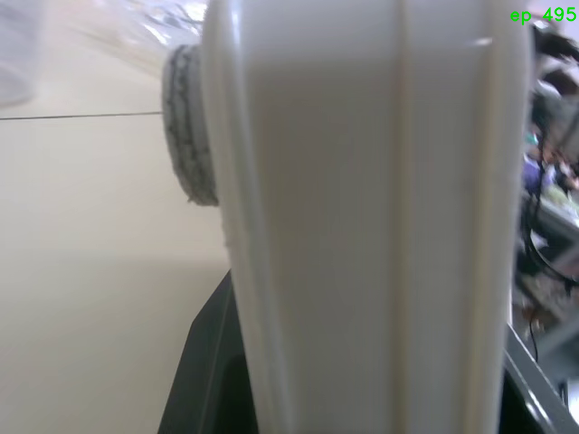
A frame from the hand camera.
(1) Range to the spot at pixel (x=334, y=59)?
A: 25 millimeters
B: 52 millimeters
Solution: B
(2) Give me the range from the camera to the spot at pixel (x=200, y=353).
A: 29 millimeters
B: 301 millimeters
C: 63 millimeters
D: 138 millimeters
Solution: C
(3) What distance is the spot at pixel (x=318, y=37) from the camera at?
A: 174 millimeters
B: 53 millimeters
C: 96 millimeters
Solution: B
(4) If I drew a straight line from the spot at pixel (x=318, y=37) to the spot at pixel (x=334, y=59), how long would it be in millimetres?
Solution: 4 millimeters
